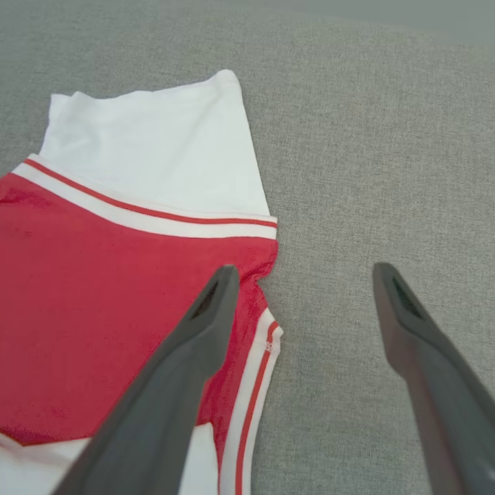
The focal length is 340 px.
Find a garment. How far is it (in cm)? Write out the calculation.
Location: (31, 273)
Opposite edges: (67, 97), (67, 440)
Size in pixels = 440 - 97 = 343 px
Real size ≈ 21.7 cm
Distance from the camera = focal length × real size / size in pixels = 340 × 21.7 / 343 = 21.5 cm
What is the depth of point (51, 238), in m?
0.204
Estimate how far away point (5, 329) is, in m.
0.188
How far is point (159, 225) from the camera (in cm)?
21.0
